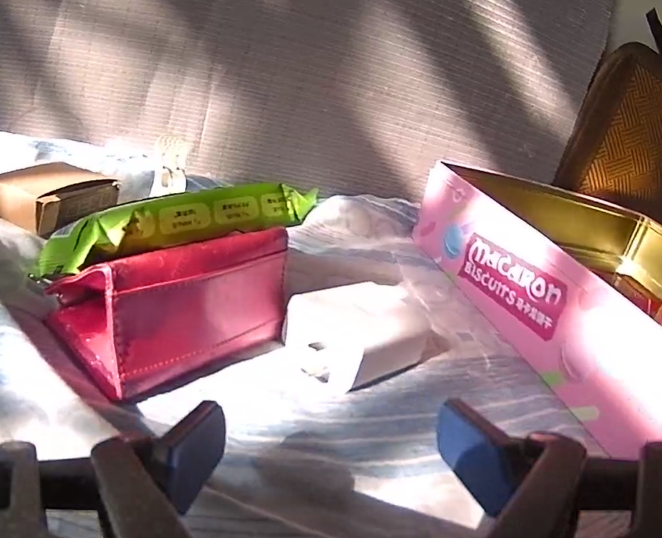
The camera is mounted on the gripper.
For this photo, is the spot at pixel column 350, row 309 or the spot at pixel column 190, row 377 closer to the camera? the spot at pixel column 190, row 377
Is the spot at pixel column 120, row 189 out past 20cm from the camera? yes
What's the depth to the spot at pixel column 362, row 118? 45.1cm
